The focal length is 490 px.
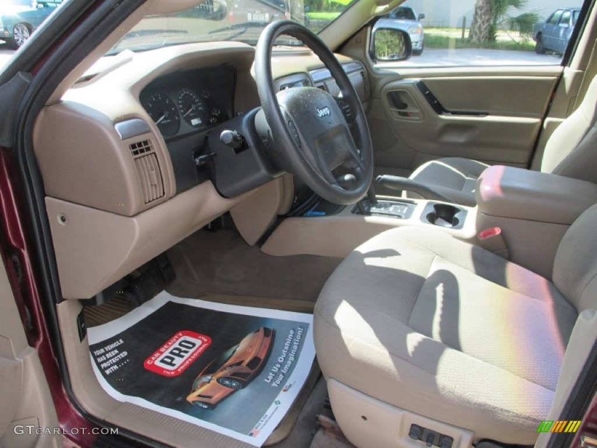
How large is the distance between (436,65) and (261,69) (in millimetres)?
1903

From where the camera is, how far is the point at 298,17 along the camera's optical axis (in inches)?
94.6

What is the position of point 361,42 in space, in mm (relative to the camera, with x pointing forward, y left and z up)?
(2805, -356, 1027)

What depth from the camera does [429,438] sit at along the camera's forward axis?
3.31ft

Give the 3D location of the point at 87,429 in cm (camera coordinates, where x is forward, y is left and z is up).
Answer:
(128, 54, -53)

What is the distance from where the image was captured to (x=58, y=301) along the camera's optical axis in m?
1.20

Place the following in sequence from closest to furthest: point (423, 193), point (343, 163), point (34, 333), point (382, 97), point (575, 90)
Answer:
point (34, 333) → point (343, 163) → point (423, 193) → point (575, 90) → point (382, 97)

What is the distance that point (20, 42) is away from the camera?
108 cm

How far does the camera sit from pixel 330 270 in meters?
1.88

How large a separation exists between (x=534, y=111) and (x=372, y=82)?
2.89 ft

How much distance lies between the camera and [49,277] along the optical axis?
3.85ft

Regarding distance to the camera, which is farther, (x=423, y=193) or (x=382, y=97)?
(x=382, y=97)

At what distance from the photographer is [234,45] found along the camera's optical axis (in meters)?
1.52

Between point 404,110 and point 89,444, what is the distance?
227cm

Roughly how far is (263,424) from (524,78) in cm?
212

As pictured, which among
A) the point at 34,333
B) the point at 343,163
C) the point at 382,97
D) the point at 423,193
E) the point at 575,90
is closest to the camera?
the point at 34,333

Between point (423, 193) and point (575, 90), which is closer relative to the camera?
point (423, 193)

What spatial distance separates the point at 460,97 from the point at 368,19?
65cm

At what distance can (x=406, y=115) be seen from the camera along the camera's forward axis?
2.81 m

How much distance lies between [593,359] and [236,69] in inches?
50.8

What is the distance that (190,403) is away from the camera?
54.9 inches

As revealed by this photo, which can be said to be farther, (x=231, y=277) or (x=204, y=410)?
(x=231, y=277)

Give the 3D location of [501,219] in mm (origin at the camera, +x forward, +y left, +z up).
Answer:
(1542, -634, 15)
